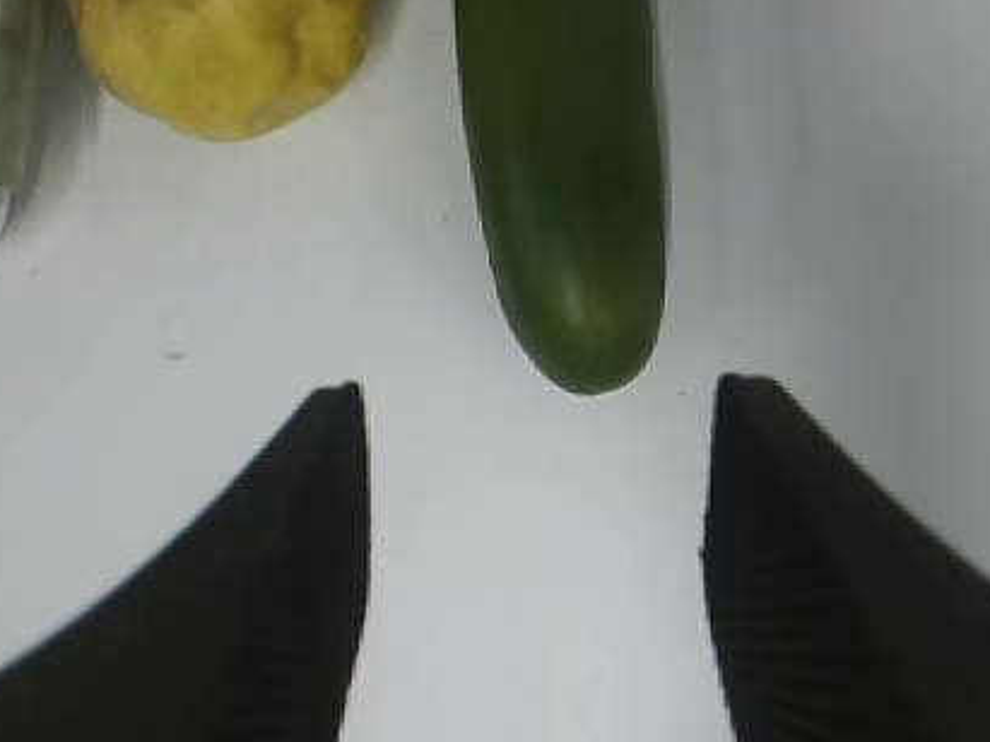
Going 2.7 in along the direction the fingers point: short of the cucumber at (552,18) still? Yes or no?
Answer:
yes
